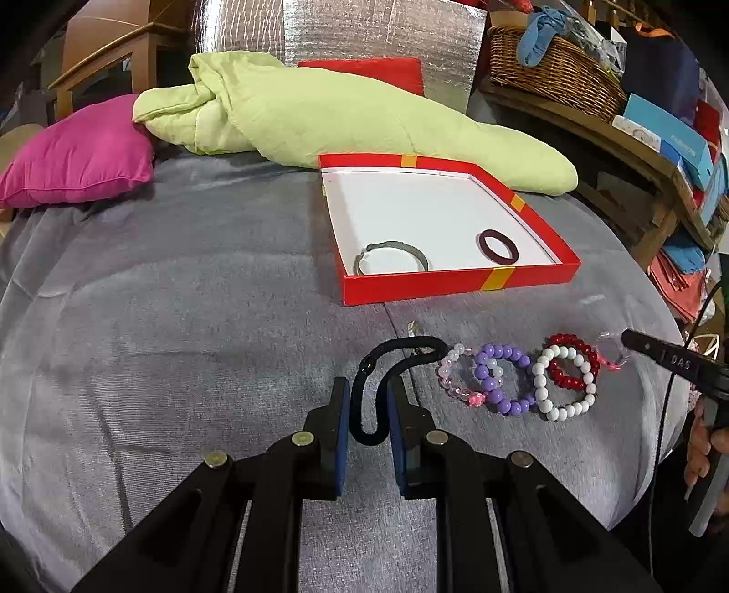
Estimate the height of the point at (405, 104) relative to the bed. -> 118 millimeters.
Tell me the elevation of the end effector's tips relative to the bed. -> 35 millimeters.
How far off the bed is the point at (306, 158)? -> 26 millimeters.
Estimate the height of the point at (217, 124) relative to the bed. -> 97 millimeters.
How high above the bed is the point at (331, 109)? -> 103 millimeters.
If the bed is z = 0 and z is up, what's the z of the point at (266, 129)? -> 79 millimeters.
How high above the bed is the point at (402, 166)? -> 19 millimeters.
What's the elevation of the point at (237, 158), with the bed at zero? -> 25 millimeters.
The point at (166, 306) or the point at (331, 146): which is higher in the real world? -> The point at (331, 146).
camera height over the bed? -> 155 millimeters.
